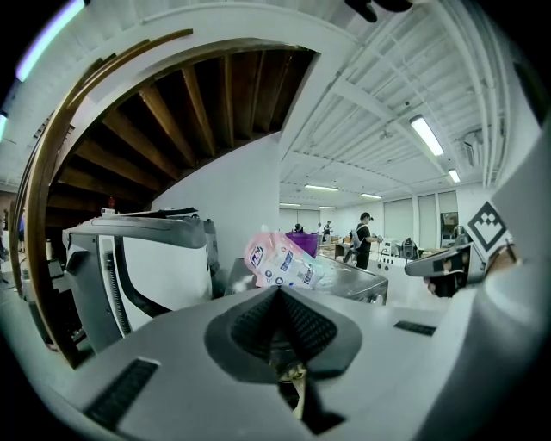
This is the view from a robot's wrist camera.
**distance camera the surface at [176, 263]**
Depth: 362mm.

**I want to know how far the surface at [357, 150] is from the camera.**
The depth is 2170mm.

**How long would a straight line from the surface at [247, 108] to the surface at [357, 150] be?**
That's roughly 2251mm.

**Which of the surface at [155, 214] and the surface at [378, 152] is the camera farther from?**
The surface at [378, 152] sits farther back.

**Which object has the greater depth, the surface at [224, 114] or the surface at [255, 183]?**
The surface at [255, 183] is the farther one.

